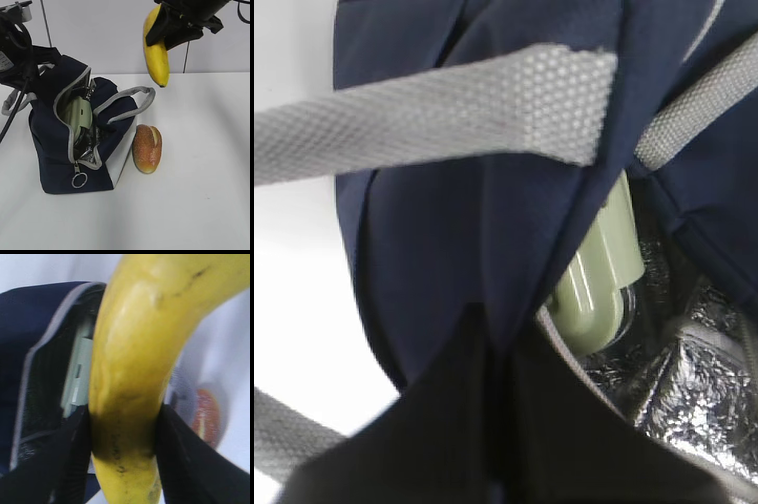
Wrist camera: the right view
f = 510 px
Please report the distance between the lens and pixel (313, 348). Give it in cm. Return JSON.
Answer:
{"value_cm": 27.8}
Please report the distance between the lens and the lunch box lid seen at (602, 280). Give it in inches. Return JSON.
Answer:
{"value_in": 7.1}
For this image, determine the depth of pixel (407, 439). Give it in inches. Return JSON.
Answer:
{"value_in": 2.6}
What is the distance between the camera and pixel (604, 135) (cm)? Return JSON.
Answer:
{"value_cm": 10.1}
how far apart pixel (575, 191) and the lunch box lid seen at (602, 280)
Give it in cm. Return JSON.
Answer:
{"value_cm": 8.1}
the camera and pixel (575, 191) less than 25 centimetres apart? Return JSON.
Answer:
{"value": true}
